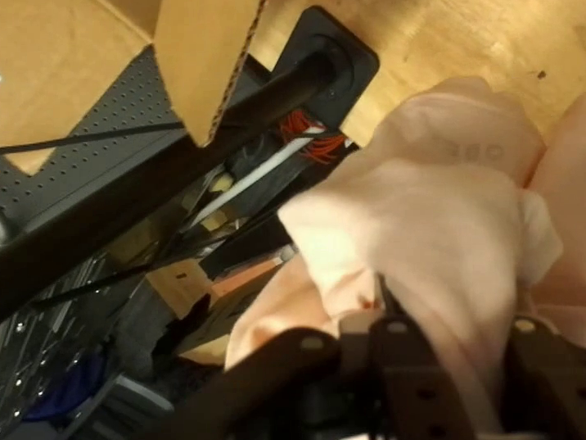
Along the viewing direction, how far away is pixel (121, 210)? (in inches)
around 12.8 inches
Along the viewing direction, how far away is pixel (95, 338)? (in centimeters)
around 248.3 centimeters
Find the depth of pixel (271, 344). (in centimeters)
around 12.0 centimeters
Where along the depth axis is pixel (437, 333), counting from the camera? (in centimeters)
around 12.9 centimeters
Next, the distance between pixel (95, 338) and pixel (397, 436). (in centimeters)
around 257.2 centimeters
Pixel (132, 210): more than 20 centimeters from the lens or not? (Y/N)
Y
